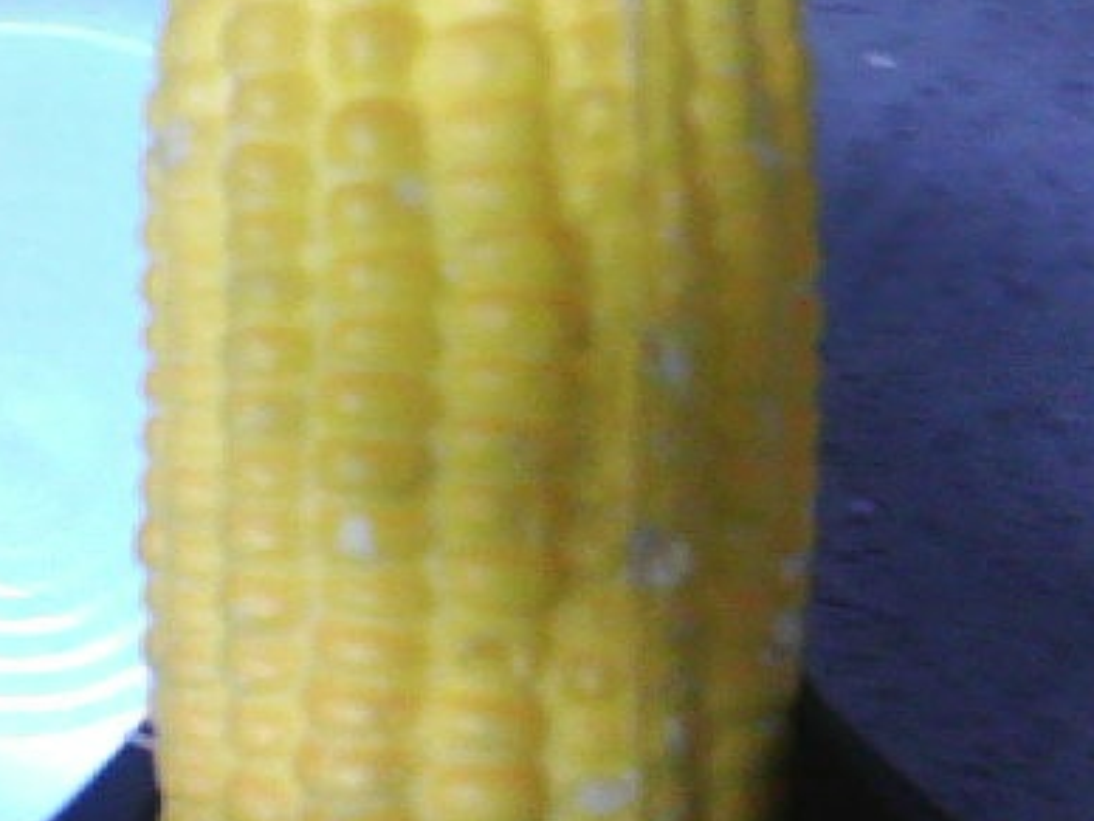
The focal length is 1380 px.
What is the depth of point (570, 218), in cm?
8.1
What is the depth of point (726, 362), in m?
0.083
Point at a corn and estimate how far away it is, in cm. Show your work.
Location: (483, 258)
Edge pixels: (148, 441), (813, 441)
Apparent size = 813 - 148 = 665 px
True size ≈ 4.2 cm
Distance from the camera = focal length * true size / apparent size = 1380 * 4.2 / 665 = 8.7 cm
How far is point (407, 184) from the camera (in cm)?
8.1
